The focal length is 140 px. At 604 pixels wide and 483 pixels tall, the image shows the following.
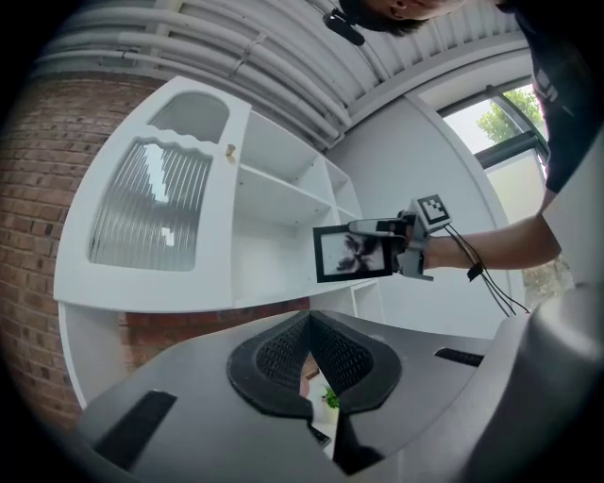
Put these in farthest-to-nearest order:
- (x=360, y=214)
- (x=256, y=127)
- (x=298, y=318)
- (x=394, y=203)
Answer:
1. (x=394, y=203)
2. (x=360, y=214)
3. (x=256, y=127)
4. (x=298, y=318)

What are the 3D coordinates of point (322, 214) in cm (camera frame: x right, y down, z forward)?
(7.6, -11.1, 60.5)

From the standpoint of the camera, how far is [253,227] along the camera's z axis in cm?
55.6

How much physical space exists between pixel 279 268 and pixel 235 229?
0.24m

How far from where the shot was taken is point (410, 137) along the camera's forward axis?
824mm

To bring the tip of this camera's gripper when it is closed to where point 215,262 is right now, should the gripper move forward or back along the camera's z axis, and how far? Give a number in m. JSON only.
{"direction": "forward", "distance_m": 0.100}

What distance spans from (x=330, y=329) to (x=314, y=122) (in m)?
1.40

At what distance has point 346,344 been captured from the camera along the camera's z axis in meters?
0.07

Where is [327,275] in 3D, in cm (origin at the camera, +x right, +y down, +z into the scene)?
(4.6, 7.4, 28.9)

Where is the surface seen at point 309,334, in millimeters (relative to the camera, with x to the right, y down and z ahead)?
(3, 72, 97)

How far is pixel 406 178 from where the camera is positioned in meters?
0.85

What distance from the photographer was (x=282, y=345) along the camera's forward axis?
0.239 feet

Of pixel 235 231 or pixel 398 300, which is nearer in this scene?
pixel 235 231

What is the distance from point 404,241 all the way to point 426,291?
778 mm

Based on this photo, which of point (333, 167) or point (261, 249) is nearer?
point (261, 249)

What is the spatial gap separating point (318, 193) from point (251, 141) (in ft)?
1.25

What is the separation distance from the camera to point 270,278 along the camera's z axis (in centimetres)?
54.6

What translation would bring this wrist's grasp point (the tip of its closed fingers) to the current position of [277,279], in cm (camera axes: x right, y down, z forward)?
(-11.7, 10.8, 45.8)

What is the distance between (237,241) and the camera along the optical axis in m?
0.49

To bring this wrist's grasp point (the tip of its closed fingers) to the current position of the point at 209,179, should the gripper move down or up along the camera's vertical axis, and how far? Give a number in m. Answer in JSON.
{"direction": "up", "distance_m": 0.172}

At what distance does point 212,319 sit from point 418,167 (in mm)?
1430

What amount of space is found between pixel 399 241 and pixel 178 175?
437 millimetres

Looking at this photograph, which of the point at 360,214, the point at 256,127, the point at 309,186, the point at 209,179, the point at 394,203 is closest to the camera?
the point at 209,179

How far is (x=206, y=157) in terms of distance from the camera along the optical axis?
242mm

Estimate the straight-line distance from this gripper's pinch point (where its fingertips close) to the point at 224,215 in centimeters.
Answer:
22.9

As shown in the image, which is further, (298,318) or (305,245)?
(305,245)

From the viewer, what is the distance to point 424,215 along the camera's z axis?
8.07 inches
